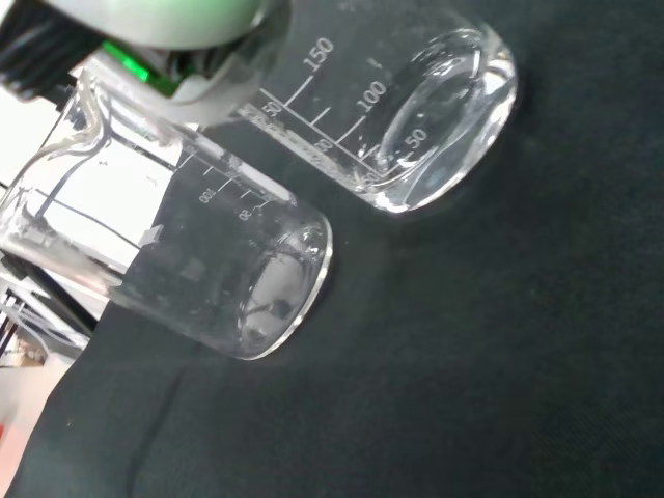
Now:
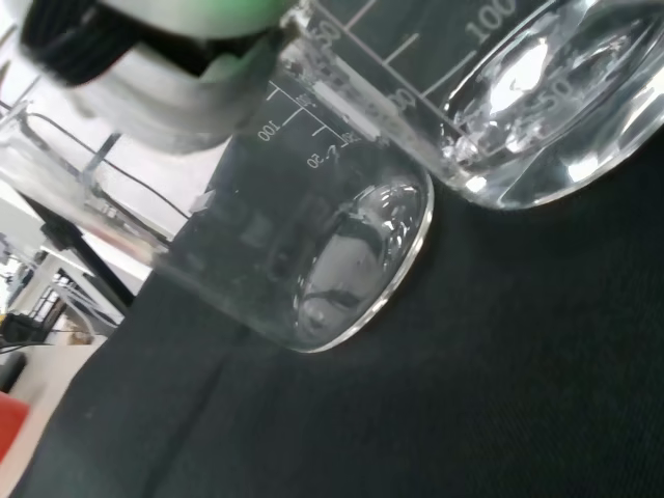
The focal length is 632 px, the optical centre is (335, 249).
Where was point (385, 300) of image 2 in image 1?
[303, 315]
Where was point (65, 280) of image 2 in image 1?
[14, 300]
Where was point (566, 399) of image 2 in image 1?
[404, 375]
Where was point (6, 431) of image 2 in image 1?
out of view
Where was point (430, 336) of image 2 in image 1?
[332, 340]
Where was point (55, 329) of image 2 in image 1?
[7, 350]
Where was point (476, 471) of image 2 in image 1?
[356, 425]
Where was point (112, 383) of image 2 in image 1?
[87, 396]
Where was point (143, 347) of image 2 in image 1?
[112, 362]
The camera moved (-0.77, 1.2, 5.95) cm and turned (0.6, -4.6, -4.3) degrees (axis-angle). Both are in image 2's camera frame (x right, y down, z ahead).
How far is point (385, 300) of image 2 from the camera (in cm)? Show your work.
Match in image 1: (303, 315)
Lens distortion: small
With the camera's turn undone = (303, 315) rotated by (-0.6, 4.6, 4.3) degrees = (349, 321)
Shift in x = 349 − 385 = -36 px
Pixels from centre = 349 − 335 = 14 px
Depth = (focal length × move right − pixels from centre × move ahead) / shift = (632 × (-0.77) − 14 × 5.95) / (-36) = (-486.64 − 83.3) / (-36) = -569.94 / (-36) = 15.8 cm
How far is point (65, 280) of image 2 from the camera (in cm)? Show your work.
Match in image 1: (14, 300)
Lens distortion: small
With the camera's turn undone = (14, 300) rotated by (-0.6, 4.6, 4.3) degrees = (72, 283)
Shift in x = 72 − 65 = 7 px, too small to triangulate
Estimated depth ≈ 138.6 cm
